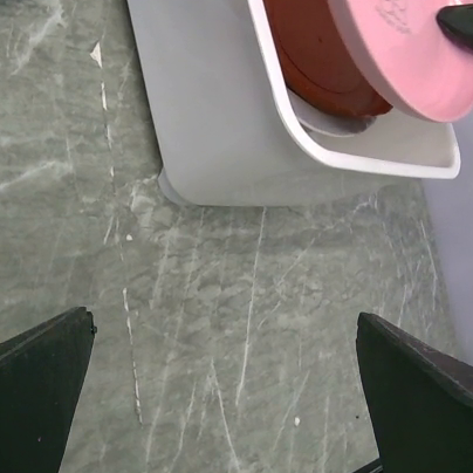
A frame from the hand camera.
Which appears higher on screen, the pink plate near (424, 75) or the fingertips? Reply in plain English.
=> The pink plate near (424, 75) is higher in the picture.
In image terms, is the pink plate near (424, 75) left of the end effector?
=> No
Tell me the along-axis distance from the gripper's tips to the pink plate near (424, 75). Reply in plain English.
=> Counting only the direction the gripper points, the pink plate near (424, 75) is ahead of the jaw tips by 9.4 in.
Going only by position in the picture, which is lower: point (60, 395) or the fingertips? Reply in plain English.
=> Point (60, 395) is lower in the picture.
